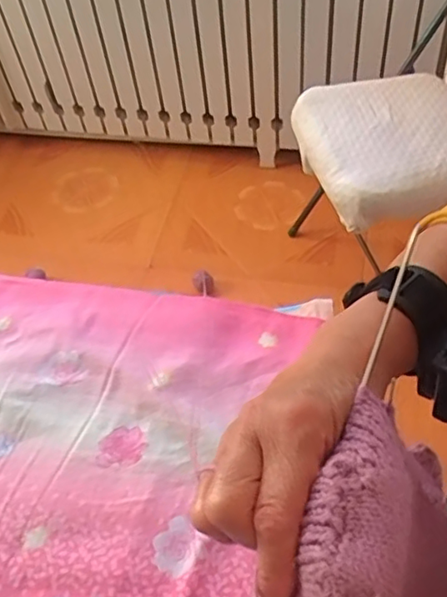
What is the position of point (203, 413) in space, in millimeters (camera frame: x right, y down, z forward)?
(-27, 160, 840)

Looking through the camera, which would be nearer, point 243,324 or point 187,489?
point 187,489

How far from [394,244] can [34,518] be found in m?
1.225

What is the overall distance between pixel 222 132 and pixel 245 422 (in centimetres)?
168.0

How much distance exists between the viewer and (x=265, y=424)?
0.251 metres

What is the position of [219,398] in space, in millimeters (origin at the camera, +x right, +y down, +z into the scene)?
(-5, 142, 856)

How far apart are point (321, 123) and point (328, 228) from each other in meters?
0.471

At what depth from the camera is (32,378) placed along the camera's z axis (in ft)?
2.950

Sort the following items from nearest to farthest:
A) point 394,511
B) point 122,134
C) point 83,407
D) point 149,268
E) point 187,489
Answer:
point 394,511, point 187,489, point 83,407, point 149,268, point 122,134

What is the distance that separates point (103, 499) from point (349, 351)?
22.20 inches

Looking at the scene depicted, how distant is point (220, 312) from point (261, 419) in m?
0.713

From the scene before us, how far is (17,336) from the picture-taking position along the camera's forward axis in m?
0.958

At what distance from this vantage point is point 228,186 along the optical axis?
6.157 ft

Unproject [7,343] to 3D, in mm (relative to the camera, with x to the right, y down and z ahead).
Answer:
(-333, 71, 951)

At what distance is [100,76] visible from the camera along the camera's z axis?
1.841m

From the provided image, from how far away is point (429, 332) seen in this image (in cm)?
32.9

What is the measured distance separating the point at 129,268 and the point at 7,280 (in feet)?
2.225

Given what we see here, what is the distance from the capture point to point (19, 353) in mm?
930

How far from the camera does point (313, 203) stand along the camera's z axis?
168.4 centimetres

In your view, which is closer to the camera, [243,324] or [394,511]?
[394,511]

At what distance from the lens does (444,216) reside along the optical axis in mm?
369

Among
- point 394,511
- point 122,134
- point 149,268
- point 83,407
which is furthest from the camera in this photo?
point 122,134

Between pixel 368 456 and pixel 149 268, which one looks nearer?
pixel 368 456
